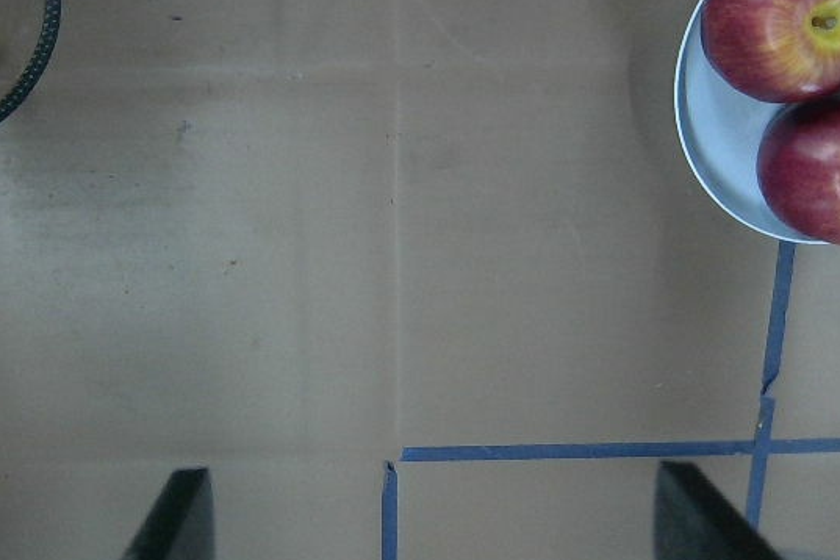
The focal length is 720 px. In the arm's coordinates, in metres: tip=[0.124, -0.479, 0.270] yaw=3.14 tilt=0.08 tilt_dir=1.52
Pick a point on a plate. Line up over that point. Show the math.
Plate: at (721, 122)
Spot straight below the gripper: (399, 239)
Error right in the picture ≈ 0.182 m
Error up in the picture ≈ 0.066 m
Picture right, in the arm's axes = (cos(yaw), sin(yaw)) = (cos(3.14), sin(3.14)) = (-1.000, 0.002)
Picture up, in the arm's axes = (-sin(yaw), cos(yaw)) = (-0.002, -1.000)
Move = error right × picture right + error up × picture up = 0.182 × (-1.000, 0.002) + 0.066 × (-0.002, -1.000) = (-0.182, -0.066) m
New position = tip + move = (0.124, -0.479) + (-0.182, -0.066) = (-0.058, -0.545) m
Distance to move = √((-0.182)² + (-0.066)²) = 0.194 m
Lined up before moving (within 0.02 m)? 0.194 ≥ 0.02, so no
